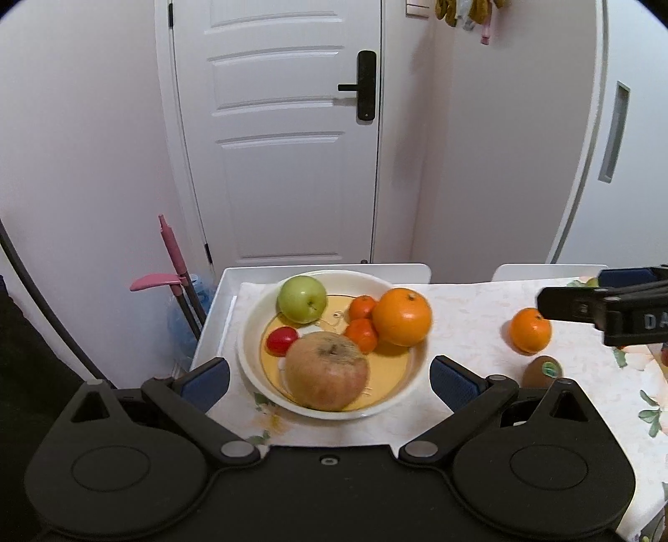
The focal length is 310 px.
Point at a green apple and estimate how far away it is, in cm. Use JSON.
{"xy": [302, 298], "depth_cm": 32.9}
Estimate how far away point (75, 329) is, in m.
0.55
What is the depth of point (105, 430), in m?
0.06
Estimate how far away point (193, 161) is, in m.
1.08
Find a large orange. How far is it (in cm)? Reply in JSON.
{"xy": [402, 310], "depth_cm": 28.5}
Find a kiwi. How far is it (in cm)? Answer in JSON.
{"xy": [542, 370], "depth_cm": 26.1}
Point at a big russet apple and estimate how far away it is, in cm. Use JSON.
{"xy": [327, 375], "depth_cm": 23.3}
